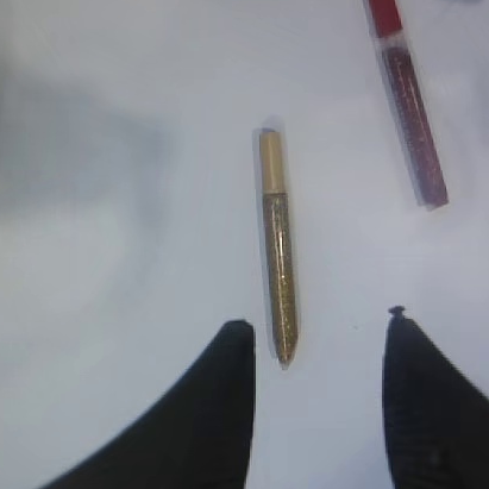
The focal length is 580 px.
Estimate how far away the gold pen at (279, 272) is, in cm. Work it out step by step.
True size ~ 12.7 cm
Edge pixels: (269, 130), (287, 363)
Size in pixels = sqrt((287 - 269)**2 + (363 - 130)**2) = 234 px
Depth = focal length * true size / size in pixels = 580 * 12.7 / 234 = 31.5 cm
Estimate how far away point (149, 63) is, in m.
0.306
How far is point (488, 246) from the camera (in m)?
0.341
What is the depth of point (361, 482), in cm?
35.1
